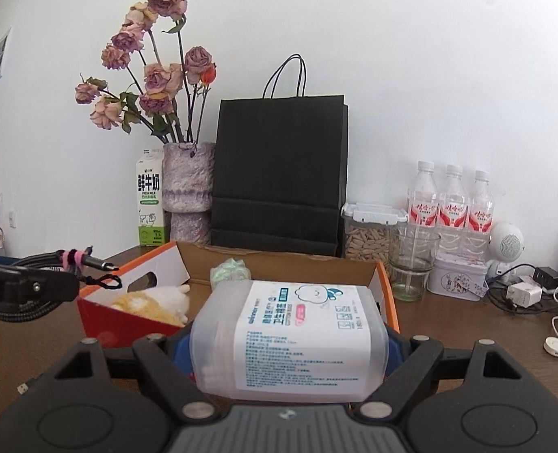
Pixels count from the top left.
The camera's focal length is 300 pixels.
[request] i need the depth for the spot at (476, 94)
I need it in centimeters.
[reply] About 49.3 cm.
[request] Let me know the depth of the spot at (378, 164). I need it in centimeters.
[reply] Estimated at 59.4 cm.
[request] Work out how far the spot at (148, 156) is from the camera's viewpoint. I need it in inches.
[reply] 26.2 in, roughly.
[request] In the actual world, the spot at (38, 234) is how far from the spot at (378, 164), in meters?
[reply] About 1.392 m.
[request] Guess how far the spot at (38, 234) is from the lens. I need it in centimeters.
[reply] It's 105.6 cm away.
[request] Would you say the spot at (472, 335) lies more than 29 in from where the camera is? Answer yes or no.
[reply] no
